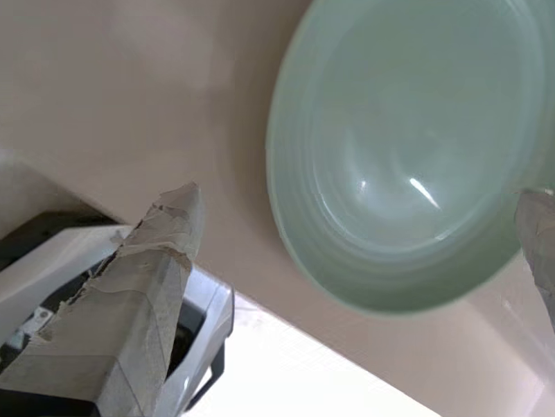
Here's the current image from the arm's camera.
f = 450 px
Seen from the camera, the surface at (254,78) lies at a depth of 19.5 cm.
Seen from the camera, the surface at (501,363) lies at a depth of 34.5 cm.
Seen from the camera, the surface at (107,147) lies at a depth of 18.5 cm.
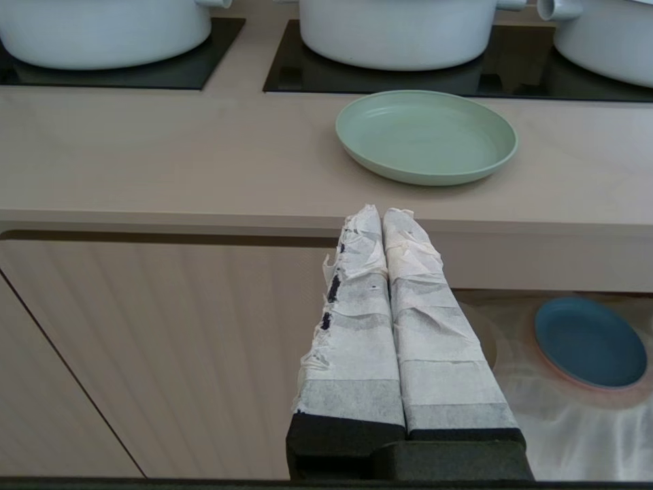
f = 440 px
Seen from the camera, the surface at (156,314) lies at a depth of 50.2 cm.
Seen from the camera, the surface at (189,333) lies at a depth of 51.9 cm.
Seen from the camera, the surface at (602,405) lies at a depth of 67.2 cm.
